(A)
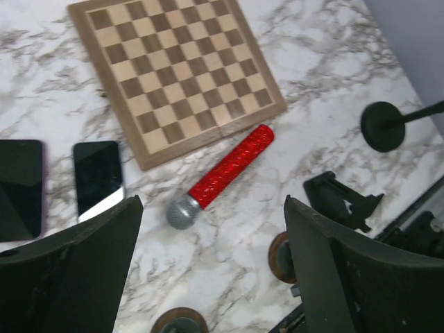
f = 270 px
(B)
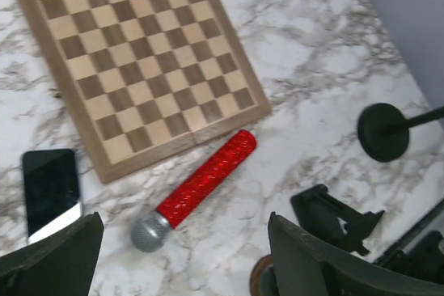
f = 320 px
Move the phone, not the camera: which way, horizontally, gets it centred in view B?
right

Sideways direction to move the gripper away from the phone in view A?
right

